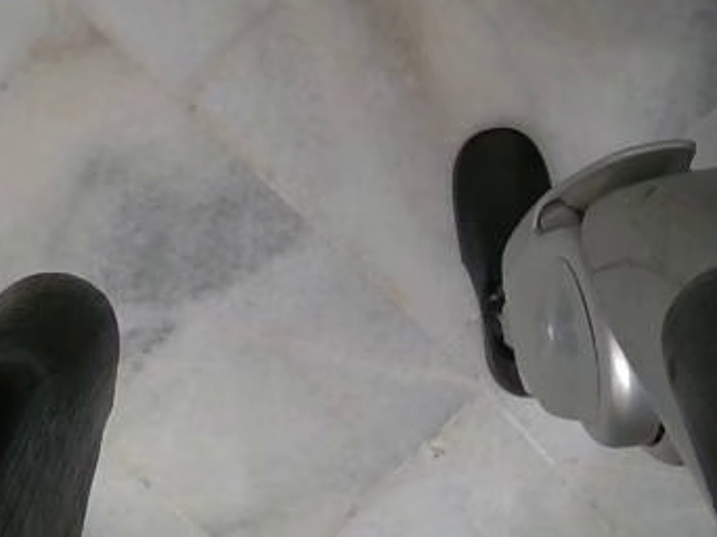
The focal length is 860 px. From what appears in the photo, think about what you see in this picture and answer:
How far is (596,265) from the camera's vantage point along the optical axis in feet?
0.815

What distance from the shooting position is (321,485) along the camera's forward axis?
24.66 inches

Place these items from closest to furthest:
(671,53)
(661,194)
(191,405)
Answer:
(661,194) → (671,53) → (191,405)

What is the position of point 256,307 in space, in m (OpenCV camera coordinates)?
(-0.073, 0.028, 0.611)

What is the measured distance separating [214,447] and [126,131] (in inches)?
9.41

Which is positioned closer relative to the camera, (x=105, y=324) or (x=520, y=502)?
(x=105, y=324)

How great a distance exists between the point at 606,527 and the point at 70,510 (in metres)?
0.592

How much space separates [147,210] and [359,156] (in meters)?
0.157

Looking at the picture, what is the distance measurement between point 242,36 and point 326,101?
7.3cm

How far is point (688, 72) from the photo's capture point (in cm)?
56.8

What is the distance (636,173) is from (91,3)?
1.430 ft

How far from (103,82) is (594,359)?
0.444 metres

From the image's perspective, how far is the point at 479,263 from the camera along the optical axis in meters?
0.580

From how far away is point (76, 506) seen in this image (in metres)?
0.087

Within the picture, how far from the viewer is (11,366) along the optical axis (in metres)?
0.076

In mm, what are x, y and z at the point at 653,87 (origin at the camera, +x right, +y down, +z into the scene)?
(195, -121, 570)

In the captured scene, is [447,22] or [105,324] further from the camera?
[447,22]

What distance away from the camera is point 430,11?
57.3 cm

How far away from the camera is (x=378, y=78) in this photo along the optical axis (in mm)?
581

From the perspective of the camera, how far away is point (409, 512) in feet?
2.048

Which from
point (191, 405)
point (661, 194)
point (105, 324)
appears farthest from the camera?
point (191, 405)

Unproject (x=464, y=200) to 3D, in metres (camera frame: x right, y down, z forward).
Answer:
(0.071, -0.046, 0.581)
